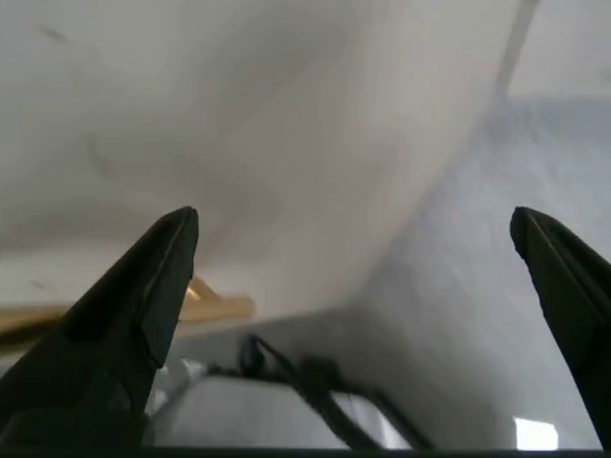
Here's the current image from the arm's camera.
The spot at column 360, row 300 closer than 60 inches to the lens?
Yes

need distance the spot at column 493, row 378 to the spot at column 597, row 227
11.4 inches

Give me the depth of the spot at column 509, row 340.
25.2 inches

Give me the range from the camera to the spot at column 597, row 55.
18.0 inches

